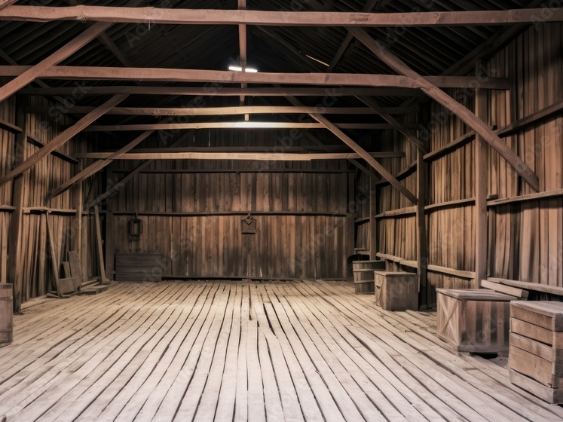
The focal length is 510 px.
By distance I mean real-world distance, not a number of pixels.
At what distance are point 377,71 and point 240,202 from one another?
686cm

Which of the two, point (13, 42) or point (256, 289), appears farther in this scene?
point (256, 289)

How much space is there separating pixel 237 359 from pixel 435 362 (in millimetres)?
2215

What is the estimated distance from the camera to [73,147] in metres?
12.9

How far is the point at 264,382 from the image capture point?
15.9 feet

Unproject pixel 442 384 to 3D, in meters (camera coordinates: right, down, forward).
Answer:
(1.51, 1.64, 4.91)

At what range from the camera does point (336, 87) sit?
1044 cm

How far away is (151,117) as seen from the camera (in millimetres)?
14654

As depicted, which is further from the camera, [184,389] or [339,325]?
[339,325]

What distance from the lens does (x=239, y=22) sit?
19.0 feet

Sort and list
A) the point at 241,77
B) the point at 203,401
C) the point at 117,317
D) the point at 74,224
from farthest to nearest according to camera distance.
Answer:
the point at 74,224, the point at 117,317, the point at 241,77, the point at 203,401

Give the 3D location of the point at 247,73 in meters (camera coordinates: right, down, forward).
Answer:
(-0.49, -1.95, 7.18)

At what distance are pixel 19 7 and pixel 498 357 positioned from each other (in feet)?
21.7

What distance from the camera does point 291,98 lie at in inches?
432

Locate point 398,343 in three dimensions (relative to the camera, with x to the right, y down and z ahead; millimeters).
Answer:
(1524, 1736, 6767)

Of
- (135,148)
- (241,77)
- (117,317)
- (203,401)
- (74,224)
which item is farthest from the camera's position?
(135,148)

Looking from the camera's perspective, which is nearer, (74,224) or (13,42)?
(13,42)

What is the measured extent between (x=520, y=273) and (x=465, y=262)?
1.69m

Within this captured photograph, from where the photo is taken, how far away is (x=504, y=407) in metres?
4.30

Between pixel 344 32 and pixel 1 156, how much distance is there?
21.1 ft

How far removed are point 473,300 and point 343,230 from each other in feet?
32.4

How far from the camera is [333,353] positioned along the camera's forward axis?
6.15 metres

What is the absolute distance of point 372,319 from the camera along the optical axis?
8.60 m
